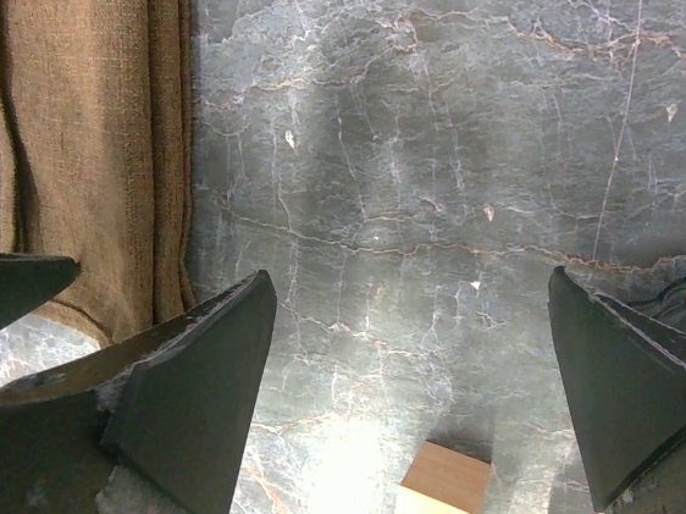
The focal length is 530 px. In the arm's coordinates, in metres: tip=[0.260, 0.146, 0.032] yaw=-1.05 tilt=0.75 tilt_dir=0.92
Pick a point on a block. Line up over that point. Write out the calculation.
Block: at (442, 490)
Going straight down, the gripper lands at: (437, 260)
Offset right in the image ≈ 0.008 m
Offset up in the image ≈ -0.071 m
Image right, in the arm's axes = (cos(yaw), sin(yaw)) = (cos(-1.05), sin(-1.05)) = (0.498, -0.867)
Image up, in the arm's axes = (-sin(yaw), cos(yaw)) = (0.867, 0.498)
Move = offset right × image right + offset up × image up = 0.008 × (0.498, -0.867) + (-0.071) × (0.867, 0.498) = (-0.058, -0.042) m
New position = tip + move = (0.260, 0.146) + (-0.058, -0.042) = (0.202, 0.104) m
Length of the move = √((-0.058)² + (-0.042)²) = 0.072 m
Lined up to begin with (within 0.02 m)? 0.072 ≥ 0.02, so no
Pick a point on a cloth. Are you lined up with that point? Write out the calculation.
Cloth: at (46, 56)
Going straight down, the gripper lands at: (437, 260)
Offset right in the image ≈ -0.156 m
Offset up in the image ≈ 0.068 m
Image right, in the arm's axes = (cos(yaw), sin(yaw)) = (cos(-1.05), sin(-1.05)) = (0.498, -0.867)
Image up, in the arm's axes = (-sin(yaw), cos(yaw)) = (0.867, 0.498)
Move = offset right × image right + offset up × image up = -0.156 × (0.498, -0.867) + 0.068 × (0.867, 0.498) = (-0.019, 0.169) m
New position = tip + move = (0.260, 0.146) + (-0.019, 0.169) = (0.241, 0.315) m
Length of the move = √((-0.019)² + 0.169²) = 0.170 m
Lined up (within 0.02 m)? 0.170 ≥ 0.02, so no
